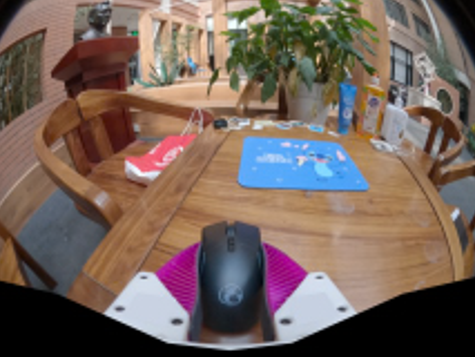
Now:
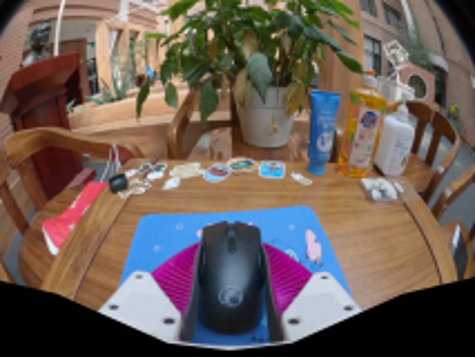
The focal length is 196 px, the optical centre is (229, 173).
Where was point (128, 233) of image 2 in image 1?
[237, 143]
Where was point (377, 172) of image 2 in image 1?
[382, 138]
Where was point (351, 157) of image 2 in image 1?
[363, 125]
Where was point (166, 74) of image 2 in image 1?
[231, 65]
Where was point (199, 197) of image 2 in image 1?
[277, 133]
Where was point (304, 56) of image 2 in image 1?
[339, 62]
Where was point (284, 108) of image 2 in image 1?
[322, 99]
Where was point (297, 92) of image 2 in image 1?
[332, 89]
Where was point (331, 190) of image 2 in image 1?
[351, 140]
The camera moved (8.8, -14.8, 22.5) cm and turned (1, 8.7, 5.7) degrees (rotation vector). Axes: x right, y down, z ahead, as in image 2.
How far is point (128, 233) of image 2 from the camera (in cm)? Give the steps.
In image 1: (237, 143)
Lens distortion: too large to triangulate
Estimated depth ≈ 24.5 cm
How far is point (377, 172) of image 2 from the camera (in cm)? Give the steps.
In image 1: (382, 138)
Lens distortion: too large to triangulate
Estimated depth ≈ 35.1 cm
